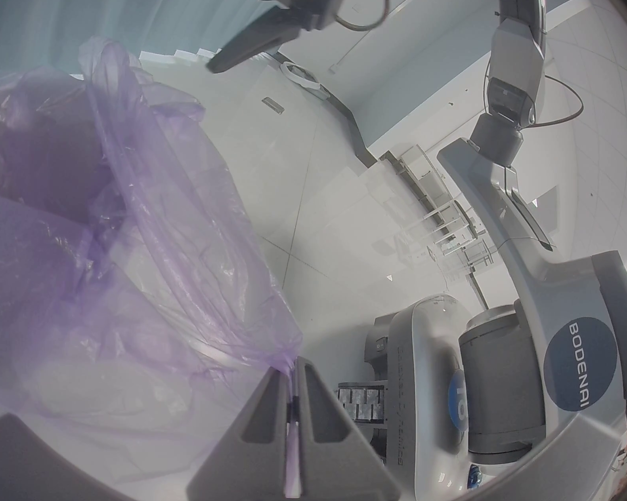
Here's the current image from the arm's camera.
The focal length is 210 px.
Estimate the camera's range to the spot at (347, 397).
31.9 cm

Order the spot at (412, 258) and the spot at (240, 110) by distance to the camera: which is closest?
the spot at (240, 110)

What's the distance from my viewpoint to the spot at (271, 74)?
119.6 cm

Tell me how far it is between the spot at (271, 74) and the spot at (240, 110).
93.1 cm

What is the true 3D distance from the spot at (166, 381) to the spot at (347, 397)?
29.6 cm

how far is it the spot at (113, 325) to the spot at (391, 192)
177.7 cm

